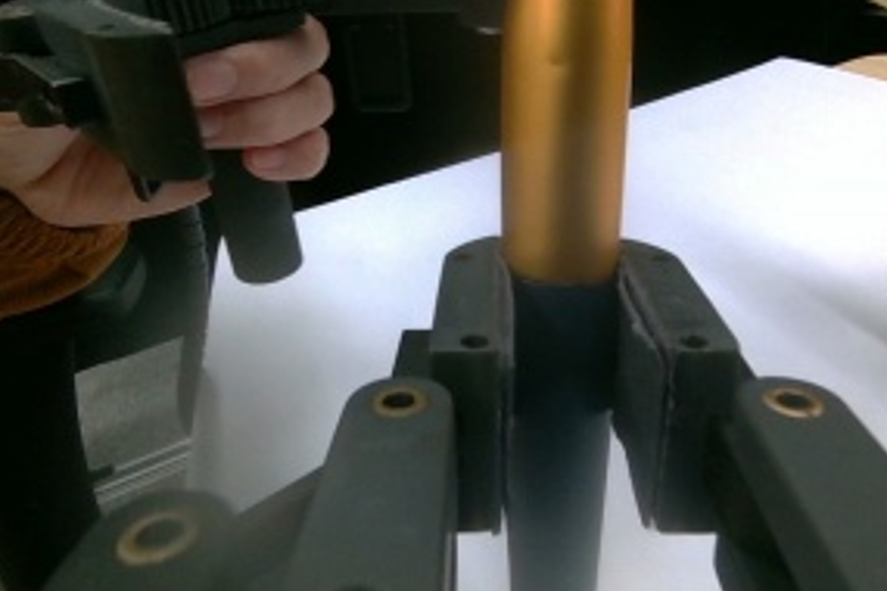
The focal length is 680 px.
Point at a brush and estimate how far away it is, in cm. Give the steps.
Location: (558, 60)
Endpoints: (502, 82), (630, 82)
Apparent span = 630 - 502 = 128 px
True span ~ 1.5 cm
Depth = focal length * true span / apparent span = 680 * 1.5 / 128 = 8.0 cm
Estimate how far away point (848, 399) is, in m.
0.25
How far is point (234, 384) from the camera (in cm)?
34.4
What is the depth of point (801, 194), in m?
0.39
